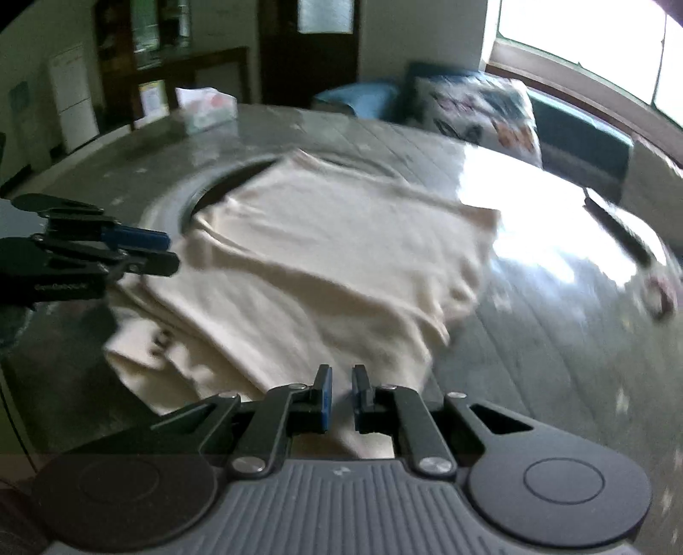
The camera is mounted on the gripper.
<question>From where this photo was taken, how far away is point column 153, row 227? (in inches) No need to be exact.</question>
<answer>12</answer>
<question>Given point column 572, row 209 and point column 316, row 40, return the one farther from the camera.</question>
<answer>point column 316, row 40</answer>
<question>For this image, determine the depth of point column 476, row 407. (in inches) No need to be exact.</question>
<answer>3</answer>
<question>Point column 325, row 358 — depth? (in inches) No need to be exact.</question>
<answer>8</answer>
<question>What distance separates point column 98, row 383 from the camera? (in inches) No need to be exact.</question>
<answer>7</answer>
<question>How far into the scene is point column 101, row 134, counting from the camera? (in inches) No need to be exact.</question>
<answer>114</answer>
